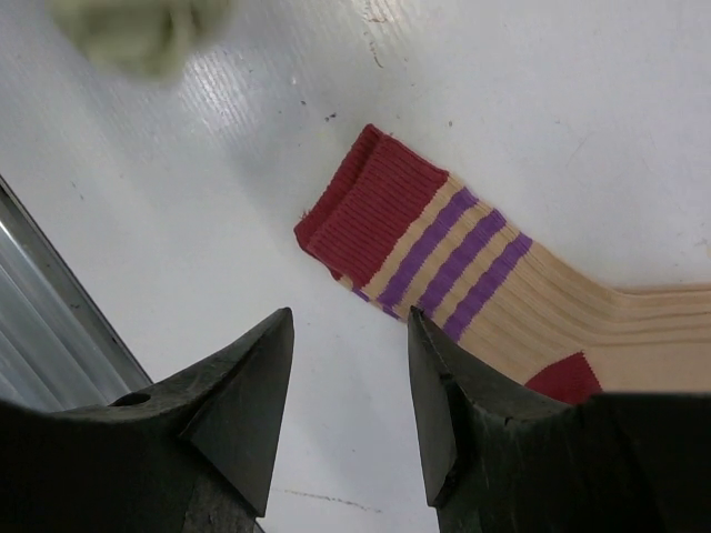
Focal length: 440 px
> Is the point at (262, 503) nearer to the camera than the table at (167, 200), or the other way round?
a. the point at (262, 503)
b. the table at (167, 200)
a.
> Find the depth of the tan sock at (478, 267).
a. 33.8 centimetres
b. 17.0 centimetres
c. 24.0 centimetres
c.
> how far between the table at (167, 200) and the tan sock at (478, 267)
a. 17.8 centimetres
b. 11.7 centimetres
a.
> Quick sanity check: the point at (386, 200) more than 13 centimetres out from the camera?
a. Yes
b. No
a.
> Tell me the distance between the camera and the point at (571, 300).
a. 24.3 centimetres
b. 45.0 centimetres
a.
